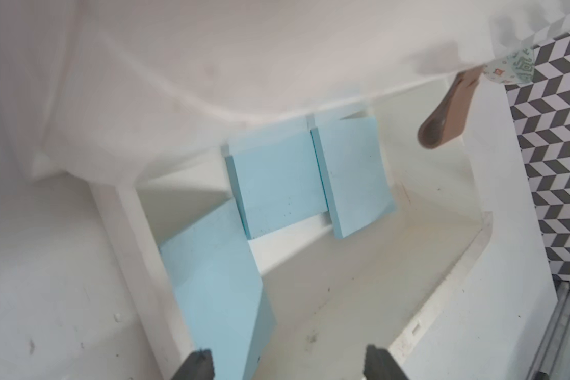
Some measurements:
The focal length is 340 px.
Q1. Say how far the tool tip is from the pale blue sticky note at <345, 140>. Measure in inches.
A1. 7.5

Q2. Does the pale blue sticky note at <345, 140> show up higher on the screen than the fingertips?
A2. yes

